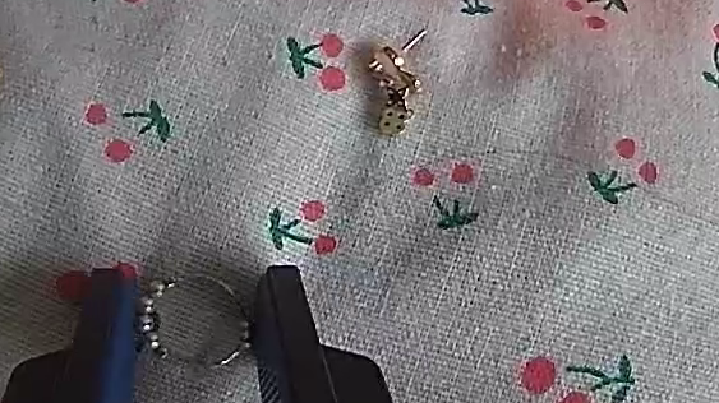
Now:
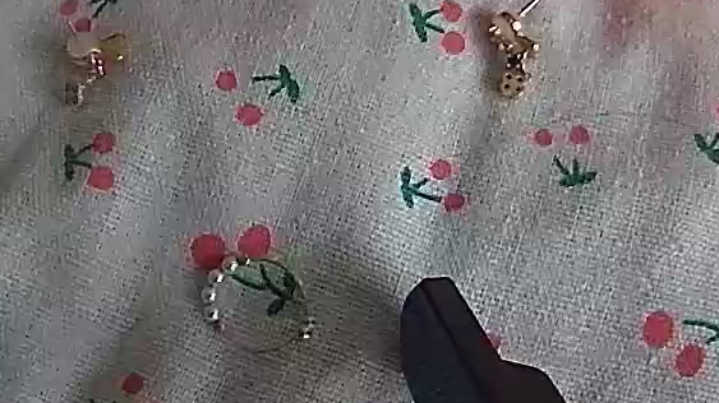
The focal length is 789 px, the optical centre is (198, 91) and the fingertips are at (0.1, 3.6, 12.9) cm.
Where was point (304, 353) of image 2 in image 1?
[165, 390]
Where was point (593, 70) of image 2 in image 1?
[481, 106]
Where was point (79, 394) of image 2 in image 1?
out of view
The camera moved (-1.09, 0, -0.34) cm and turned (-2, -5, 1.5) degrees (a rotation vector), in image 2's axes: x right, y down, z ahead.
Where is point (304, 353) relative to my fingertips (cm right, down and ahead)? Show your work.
Match in image 1: (165, 390)
Lens distortion: too large to triangulate
Depth by eye: about 11.8 cm
Right of the camera: about 1.7 cm
Down from the camera: about 4.1 cm
Offset = (right, down, depth) - fingertips = (1.7, 4.1, 11.8) - (0.1, 3.6, 12.9) = (1.6, 0.5, -1.1) cm
Would closing now pinch that exact spot? yes
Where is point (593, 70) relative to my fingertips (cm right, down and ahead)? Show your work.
Match in image 1: (481, 106)
Lens distortion: too large to triangulate
Depth by eye: about 13.2 cm
Right of the camera: about 7.2 cm
Down from the camera: about -0.4 cm
Offset = (right, down, depth) - fingertips = (7.2, -0.4, 13.2) - (0.1, 3.6, 12.9) = (7.1, -4.0, 0.3) cm
Would closing now pinch that exact spot? no
